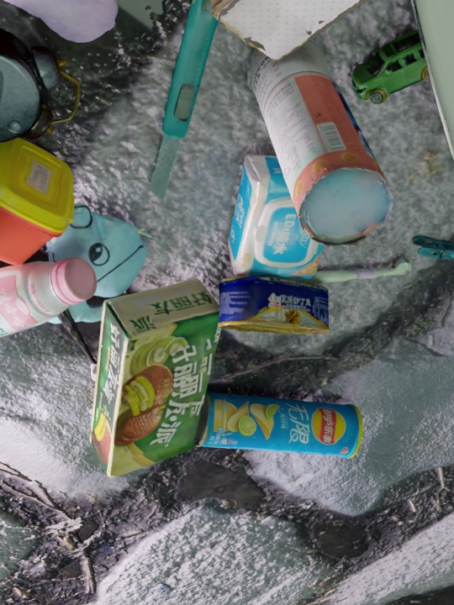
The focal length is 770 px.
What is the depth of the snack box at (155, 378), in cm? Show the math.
Edges: (164, 286), (145, 467)
Real size across the line of sight ≈ 20.4 cm
Size in pixels = √((164 − 145)² + (467 − 286)²) = 182 px
Distance from the camera = focal length × real size ÷ size in pixels = 770 × 20.4 ÷ 182 = 86.3 cm
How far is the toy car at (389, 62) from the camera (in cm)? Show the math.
Edges: (352, 89), (423, 50)
Real size across the line of sight ≈ 7.1 cm
Size in pixels = √((423 − 352)² + (89 − 50)²) = 81 px
Distance from the camera = focal length × real size ÷ size in pixels = 770 × 7.1 ÷ 81 = 67.5 cm
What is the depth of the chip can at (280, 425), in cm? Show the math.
Edges: (201, 419), (363, 432)
Real size across the line of sight ≈ 20.7 cm
Size in pixels = √((363 − 201)² + (432 − 419)²) = 163 px
Distance from the camera = focal length × real size ÷ size in pixels = 770 × 20.7 ÷ 163 = 97.8 cm
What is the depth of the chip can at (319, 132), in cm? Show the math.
Edges: (287, 55), (358, 240)
Real size across the line of sight ≈ 15.7 cm
Size in pixels = √((358 − 287)² + (240 − 55)²) = 198 px
Distance from the camera = focal length × real size ÷ size in pixels = 770 × 15.7 ÷ 198 = 61.1 cm
